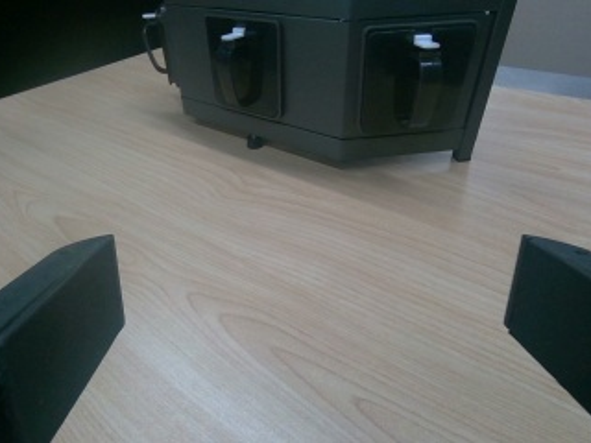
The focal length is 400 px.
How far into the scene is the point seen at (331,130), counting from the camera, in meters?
0.389 meters
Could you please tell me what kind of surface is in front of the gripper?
A light wood-grain tabletop.
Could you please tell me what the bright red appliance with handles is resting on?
The unit with handles is black, not red; it's on the table.
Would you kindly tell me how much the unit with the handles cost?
I can't tell its price from the photo.
